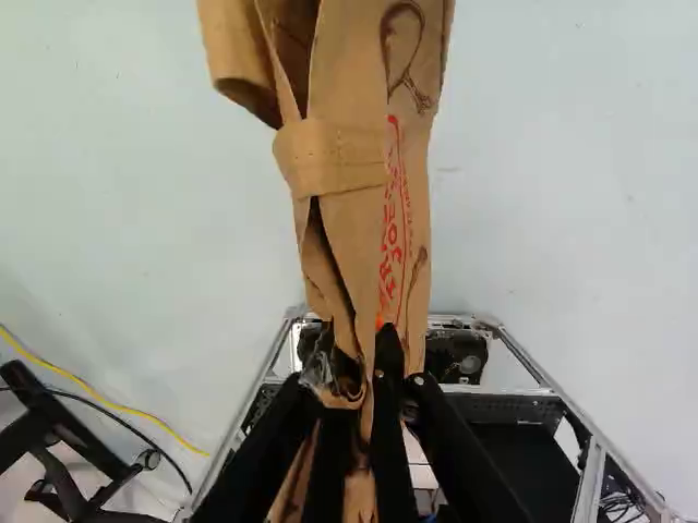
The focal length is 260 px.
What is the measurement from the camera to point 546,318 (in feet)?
2.441

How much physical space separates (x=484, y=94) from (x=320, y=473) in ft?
2.359

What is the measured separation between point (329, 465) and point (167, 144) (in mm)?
767

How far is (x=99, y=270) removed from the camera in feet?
2.327

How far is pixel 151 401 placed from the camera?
86.9 centimetres

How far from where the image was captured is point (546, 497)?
0.329 meters

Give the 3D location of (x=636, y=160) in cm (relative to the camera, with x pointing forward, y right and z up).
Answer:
(59.8, 66.5, 27.0)

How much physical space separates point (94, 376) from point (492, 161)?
135.4 centimetres

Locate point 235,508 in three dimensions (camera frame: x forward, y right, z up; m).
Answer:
(0.078, -0.038, -0.072)

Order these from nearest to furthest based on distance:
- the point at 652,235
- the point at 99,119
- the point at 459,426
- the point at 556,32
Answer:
the point at 459,426, the point at 556,32, the point at 99,119, the point at 652,235

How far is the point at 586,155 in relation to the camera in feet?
1.960

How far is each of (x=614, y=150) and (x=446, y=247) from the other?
0.443 m

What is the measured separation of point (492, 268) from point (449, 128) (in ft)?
1.213

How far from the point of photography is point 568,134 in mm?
583

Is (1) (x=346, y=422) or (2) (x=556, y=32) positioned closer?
(1) (x=346, y=422)

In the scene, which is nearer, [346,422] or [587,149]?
[346,422]

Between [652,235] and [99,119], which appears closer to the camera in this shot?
[99,119]

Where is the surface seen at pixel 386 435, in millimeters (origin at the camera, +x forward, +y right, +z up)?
(100, 11, -63)

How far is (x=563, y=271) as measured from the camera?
0.698m

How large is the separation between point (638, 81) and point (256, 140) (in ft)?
2.846

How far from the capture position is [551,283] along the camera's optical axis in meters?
0.710

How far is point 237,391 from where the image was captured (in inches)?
33.61

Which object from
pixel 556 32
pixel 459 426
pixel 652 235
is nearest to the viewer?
pixel 459 426
